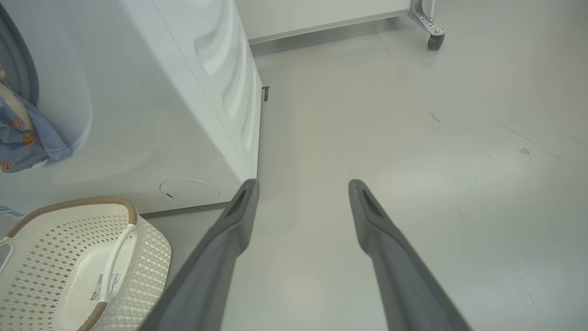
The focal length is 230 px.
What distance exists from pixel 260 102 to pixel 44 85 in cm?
55.1

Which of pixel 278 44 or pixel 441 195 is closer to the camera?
pixel 441 195

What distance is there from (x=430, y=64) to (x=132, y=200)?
36.84 inches

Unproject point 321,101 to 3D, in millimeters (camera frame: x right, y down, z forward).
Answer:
(85, -204, 753)

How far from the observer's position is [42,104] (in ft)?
1.00

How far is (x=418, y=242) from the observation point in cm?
40.2

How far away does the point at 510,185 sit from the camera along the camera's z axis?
1.432 ft

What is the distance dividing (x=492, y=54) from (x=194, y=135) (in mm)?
931

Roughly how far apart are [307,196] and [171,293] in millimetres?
466

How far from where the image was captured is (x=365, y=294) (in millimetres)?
362

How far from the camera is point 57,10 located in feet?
0.70

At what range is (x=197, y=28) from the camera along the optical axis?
14.22 inches

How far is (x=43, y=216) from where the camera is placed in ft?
1.39

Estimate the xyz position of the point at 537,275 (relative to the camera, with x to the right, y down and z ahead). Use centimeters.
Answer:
(38.6, 17.2, 32.6)

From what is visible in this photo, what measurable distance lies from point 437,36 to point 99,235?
3.717ft

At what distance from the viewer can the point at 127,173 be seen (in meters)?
0.40

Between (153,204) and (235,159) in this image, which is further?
(153,204)

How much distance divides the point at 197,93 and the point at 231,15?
1.180ft

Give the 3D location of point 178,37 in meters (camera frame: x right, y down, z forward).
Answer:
(-0.146, -0.160, 0.296)

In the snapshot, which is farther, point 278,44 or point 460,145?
point 278,44

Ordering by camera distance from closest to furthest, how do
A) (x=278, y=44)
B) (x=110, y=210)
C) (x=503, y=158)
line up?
1. (x=110, y=210)
2. (x=503, y=158)
3. (x=278, y=44)

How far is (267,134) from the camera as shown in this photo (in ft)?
2.27

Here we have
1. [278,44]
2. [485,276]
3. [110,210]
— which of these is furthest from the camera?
[278,44]
